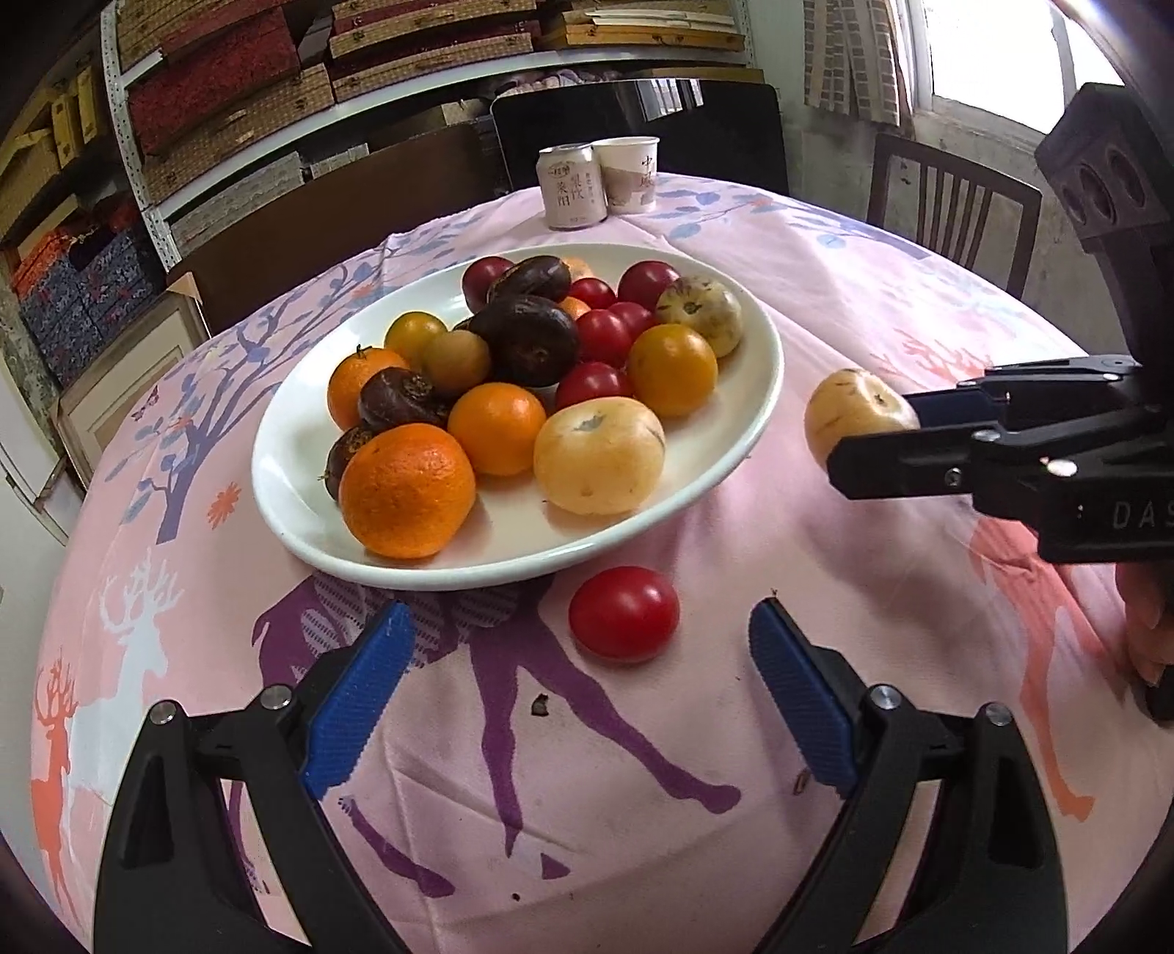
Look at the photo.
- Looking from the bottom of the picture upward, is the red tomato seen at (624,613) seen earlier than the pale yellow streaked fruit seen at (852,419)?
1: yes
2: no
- 1: yes
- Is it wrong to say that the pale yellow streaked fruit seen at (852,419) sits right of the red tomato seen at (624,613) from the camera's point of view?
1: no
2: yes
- 1: no
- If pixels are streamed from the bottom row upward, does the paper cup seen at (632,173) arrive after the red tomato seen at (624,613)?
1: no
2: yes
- 2: yes
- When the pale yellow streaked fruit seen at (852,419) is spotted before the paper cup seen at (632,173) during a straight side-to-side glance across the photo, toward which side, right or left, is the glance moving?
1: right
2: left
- 2: left
